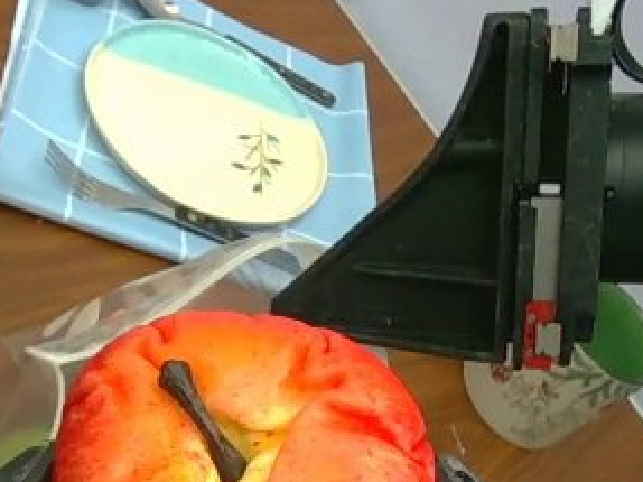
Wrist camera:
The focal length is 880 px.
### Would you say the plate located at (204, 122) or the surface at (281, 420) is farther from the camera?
plate located at (204, 122)

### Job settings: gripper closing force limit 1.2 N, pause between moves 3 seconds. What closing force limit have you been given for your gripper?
1.2 N

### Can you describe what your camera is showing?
A red and yellow apple-like object with a dark stem is close to the camera, with a place setting on a blue cloth and a cup on a wooden surface beyond it.

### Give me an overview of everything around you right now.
A wooden surface holds a blue cloth with white lines, set with a plate and dark-handled cutlery. A red and yellow fruit-like object with a dark stem fills the bottom of the view, next to some clear plastic. Part of a black gripper comes in from the right, in front of a floral cup with a green inside.

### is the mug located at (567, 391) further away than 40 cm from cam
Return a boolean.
true

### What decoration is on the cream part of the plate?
It has a small leafy sprig on it.

